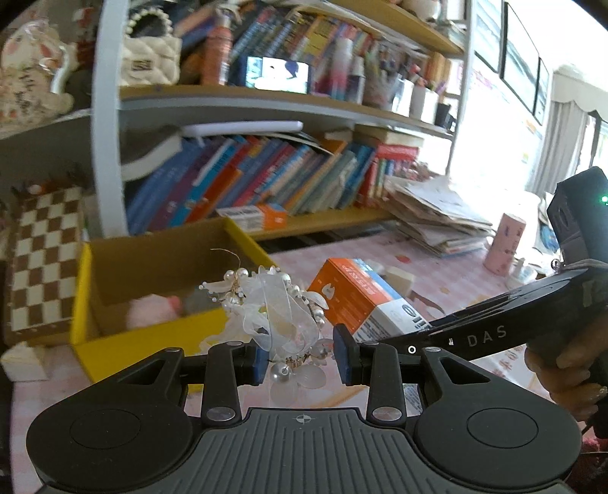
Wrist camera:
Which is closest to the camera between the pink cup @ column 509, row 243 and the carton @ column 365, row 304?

The carton

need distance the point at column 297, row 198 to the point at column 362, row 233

About 34.5 centimeters

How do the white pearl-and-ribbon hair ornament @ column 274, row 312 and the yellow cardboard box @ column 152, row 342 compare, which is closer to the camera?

The white pearl-and-ribbon hair ornament

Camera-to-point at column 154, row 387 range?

About 6.6 centimeters

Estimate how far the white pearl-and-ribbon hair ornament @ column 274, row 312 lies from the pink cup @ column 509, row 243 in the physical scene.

About 73.2 centimeters

